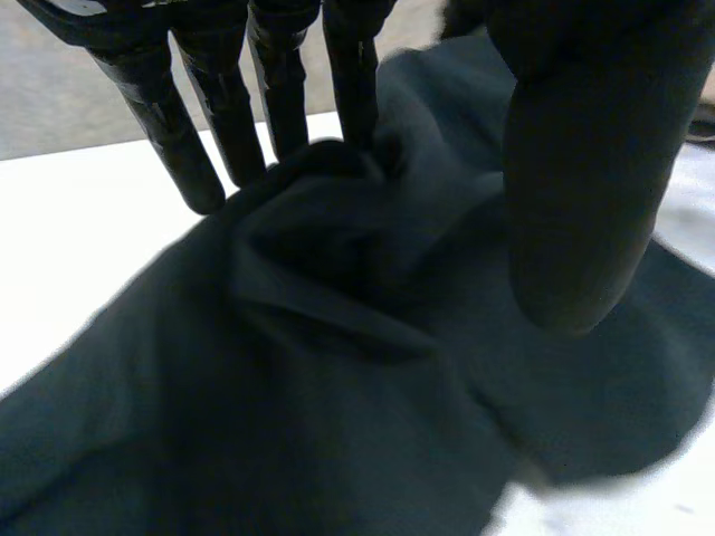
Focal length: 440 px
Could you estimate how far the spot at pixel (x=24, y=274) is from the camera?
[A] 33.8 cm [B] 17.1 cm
[A]

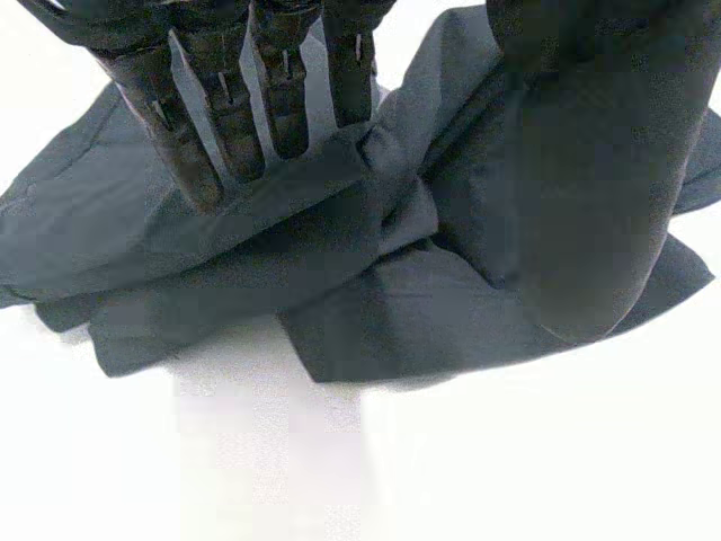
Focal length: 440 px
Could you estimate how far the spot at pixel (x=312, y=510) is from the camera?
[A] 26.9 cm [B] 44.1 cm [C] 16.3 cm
[C]

